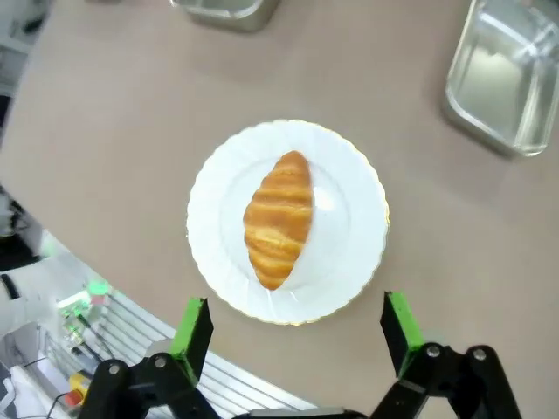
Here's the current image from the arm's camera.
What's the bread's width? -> 0.07 metres
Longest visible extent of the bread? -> 0.12 metres
